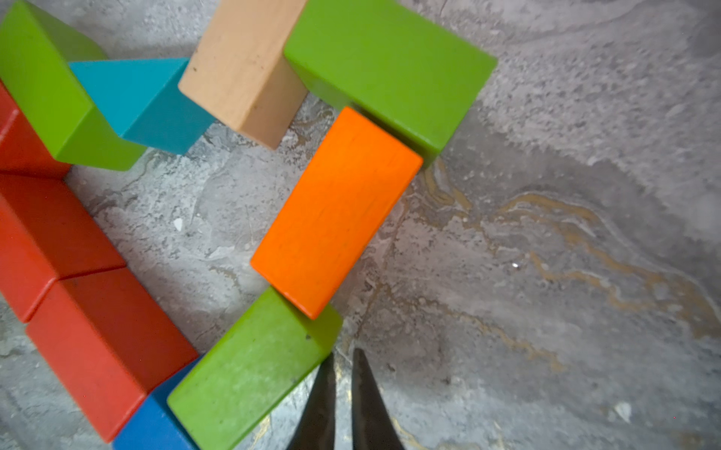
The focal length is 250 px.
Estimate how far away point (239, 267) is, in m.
0.120
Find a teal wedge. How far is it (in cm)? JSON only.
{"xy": [144, 101], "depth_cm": 9.5}
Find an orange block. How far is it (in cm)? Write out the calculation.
Pixel: (336, 210)
Edges: (279, 291), (385, 133)
Span in the image = √((385 − 279)² + (291 − 133)²) = 190 px
True span ≈ 6.0 cm
Depth = focal length × true span ÷ span in the image = 250 × 6.0 ÷ 190 = 7.9 cm
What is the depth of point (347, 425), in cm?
6.2
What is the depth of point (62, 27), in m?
0.116
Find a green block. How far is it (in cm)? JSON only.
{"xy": [390, 74], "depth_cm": 7.7}
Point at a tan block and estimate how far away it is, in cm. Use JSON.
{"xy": [242, 65], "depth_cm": 8.7}
